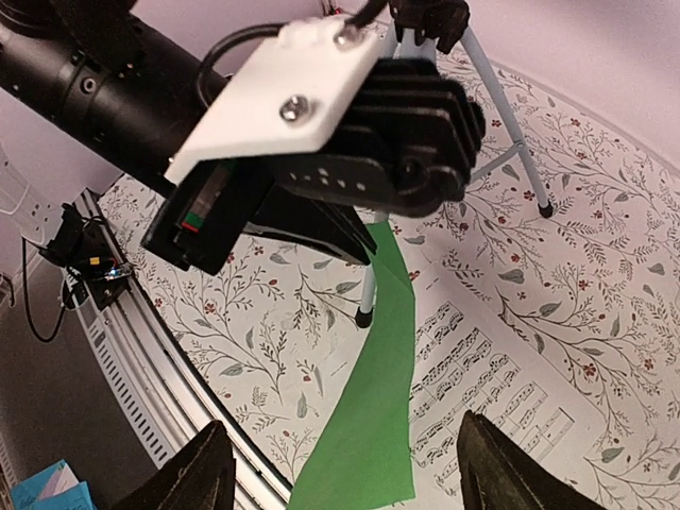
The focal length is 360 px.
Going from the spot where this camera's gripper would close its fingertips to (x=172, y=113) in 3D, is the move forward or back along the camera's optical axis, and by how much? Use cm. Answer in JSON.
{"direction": "forward", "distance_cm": 1.8}

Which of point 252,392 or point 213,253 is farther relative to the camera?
point 252,392

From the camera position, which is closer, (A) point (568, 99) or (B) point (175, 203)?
(B) point (175, 203)

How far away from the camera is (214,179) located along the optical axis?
115mm

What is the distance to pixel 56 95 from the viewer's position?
9.5cm

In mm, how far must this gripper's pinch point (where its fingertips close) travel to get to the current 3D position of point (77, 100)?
144

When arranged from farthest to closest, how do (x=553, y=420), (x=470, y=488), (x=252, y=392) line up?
(x=252, y=392)
(x=553, y=420)
(x=470, y=488)

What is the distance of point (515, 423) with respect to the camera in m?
0.33

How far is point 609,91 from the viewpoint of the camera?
45.3 cm

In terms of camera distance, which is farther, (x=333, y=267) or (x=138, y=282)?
(x=138, y=282)

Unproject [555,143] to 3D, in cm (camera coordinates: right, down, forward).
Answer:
(33.1, -16.9, 47.8)

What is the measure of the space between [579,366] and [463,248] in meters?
0.20

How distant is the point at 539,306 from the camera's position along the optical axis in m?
0.38

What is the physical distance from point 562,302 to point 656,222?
21.9 cm

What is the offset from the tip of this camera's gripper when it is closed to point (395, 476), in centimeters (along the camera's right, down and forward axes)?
(5.5, 18.1, 23.4)

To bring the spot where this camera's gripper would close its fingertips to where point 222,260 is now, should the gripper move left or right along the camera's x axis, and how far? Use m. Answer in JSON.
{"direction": "left", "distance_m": 0.043}

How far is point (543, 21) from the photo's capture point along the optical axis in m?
0.46

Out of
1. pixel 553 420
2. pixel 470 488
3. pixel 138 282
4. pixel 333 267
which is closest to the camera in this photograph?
pixel 470 488

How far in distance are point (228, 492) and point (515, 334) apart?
0.37m

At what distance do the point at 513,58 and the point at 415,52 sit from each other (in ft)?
1.61

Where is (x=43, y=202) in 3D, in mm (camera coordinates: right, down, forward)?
(-407, -69, 374)

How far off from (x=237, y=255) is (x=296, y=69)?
1.445ft

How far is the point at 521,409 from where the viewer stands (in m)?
0.34

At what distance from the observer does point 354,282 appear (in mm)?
442

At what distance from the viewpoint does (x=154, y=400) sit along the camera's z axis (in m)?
0.41

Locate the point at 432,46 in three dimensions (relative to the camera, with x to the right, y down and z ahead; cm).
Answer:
(6.5, -14.6, 22.3)

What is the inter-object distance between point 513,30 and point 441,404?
0.62m
